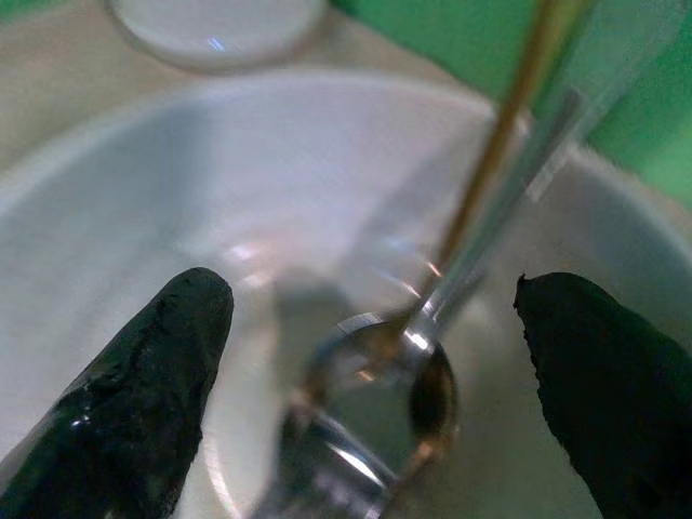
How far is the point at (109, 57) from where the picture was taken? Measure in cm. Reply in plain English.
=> The point at (109, 57) lies at roughly 22.3 centimeters from the camera.
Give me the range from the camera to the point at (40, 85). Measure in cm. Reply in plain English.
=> From the lens, the point at (40, 85) is about 21.1 centimeters away.
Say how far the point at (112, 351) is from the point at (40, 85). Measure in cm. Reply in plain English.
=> In the real scene, the point at (112, 351) and the point at (40, 85) are separated by 20.7 centimeters, point to point.
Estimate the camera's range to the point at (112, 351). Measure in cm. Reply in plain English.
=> Looking through the camera, the point at (112, 351) is about 6.6 centimeters away.
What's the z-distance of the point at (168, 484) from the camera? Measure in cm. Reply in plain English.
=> The distance from the camera to the point at (168, 484) comes out to 6.8 centimeters.
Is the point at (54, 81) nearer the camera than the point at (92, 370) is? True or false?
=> false
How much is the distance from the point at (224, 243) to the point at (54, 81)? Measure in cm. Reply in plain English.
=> The point at (224, 243) and the point at (54, 81) sit about 15.1 centimeters from each other.
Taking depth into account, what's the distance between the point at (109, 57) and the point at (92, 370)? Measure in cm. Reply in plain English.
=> The estimated distance from the point at (92, 370) to the point at (109, 57) is 21.6 centimeters.
